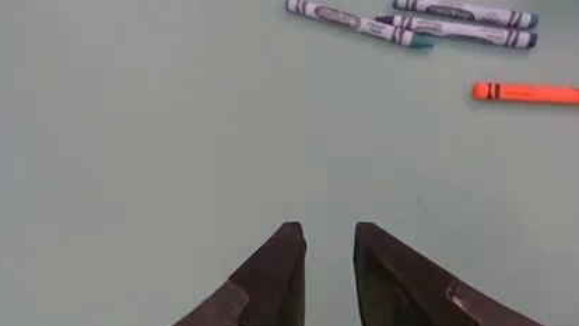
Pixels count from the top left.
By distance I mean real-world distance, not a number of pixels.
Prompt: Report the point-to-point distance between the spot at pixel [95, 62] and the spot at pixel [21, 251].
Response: ~12.1 centimeters

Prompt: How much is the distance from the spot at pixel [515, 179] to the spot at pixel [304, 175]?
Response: ~11.0 centimeters

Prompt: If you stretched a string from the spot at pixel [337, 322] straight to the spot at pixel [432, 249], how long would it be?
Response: ~5.9 centimeters

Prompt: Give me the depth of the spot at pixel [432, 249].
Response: ~22.4 centimeters

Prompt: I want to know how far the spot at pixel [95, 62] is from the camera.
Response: ~28.3 centimeters

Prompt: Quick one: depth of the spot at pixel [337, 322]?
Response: ~21.2 centimeters

